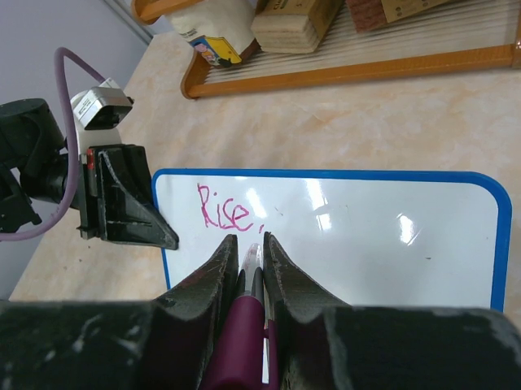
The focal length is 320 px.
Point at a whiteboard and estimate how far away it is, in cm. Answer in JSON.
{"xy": [386, 239], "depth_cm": 20.7}
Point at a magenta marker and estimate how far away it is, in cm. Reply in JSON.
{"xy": [234, 367], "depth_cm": 6.6}
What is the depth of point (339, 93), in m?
0.432
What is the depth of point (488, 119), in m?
0.321
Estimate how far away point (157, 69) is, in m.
0.732
